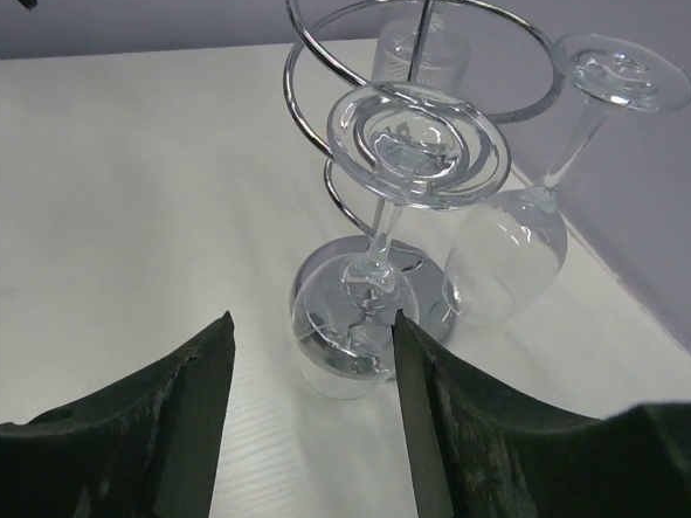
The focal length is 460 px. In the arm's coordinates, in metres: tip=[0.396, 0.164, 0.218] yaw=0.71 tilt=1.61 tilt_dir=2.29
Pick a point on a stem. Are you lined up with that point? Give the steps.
Stem: at (594, 114)
Going straight down, the gripper lands at: (280, 505)
Offset right in the image ≈ 0.144 m
Offset up in the image ≈ 0.136 m
Image right, in the arm's axes = (cos(yaw), sin(yaw)) = (cos(0.71), sin(0.71)) = (0.758, 0.652)
Image up, in the arm's axes = (-sin(yaw), cos(yaw)) = (-0.652, 0.758)
Move = offset right × image right + offset up × image up = 0.144 × (0.758, 0.652) + 0.136 × (-0.652, 0.758) = (0.020, 0.197) m
Goal = tip + move = (0.396, 0.164) + (0.020, 0.197) = (0.416, 0.361) m
Length of the move = √(0.020² + 0.197²) = 0.198 m
Lined up (within 0.02 m)? 0.198 ≥ 0.02, so no
